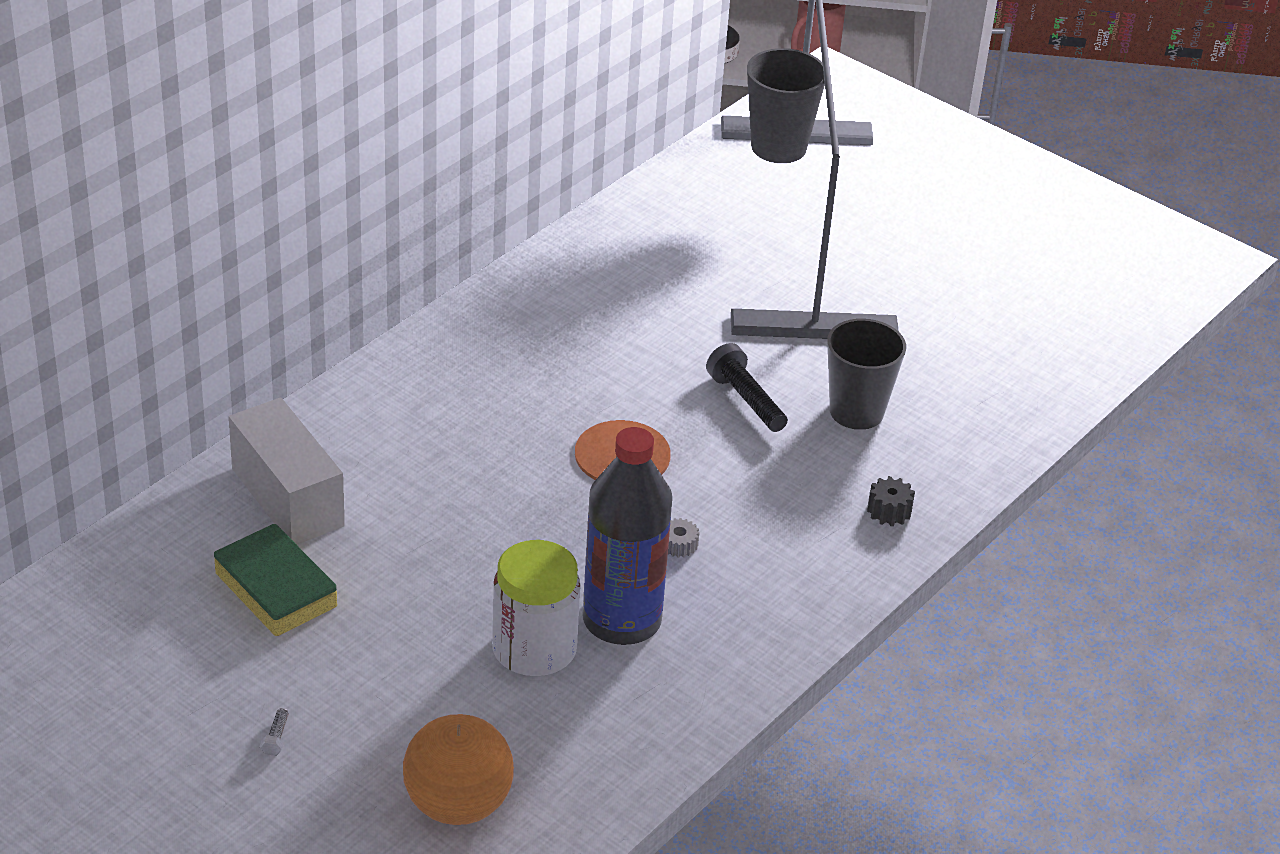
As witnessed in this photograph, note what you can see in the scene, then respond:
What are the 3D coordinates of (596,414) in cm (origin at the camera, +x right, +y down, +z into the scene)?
(-4.0, -1.1, 229.0)

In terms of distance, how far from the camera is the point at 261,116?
7.537ft

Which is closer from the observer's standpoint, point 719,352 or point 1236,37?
point 719,352

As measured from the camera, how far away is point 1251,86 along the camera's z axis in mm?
4487

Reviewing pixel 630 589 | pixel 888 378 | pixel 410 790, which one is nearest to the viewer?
pixel 410 790

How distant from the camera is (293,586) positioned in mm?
2065

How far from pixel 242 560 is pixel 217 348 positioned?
378 millimetres

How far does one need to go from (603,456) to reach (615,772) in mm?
369

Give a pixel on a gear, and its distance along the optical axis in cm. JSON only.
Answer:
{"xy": [683, 538], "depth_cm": 214.9}

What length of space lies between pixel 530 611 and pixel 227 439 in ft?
1.317

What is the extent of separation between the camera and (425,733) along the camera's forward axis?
189.1 cm

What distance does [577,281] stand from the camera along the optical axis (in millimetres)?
2438

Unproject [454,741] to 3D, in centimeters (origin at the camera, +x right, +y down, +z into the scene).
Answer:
(-13.9, 23.6, 187.7)

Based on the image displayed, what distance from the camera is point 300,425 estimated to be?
216.2 cm

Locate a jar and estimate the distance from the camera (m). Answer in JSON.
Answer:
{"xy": [536, 608], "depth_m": 1.984}

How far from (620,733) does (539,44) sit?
2.905 ft

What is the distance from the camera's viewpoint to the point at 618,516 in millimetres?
1981

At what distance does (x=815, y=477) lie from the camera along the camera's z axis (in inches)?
88.23

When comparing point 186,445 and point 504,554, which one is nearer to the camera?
point 504,554
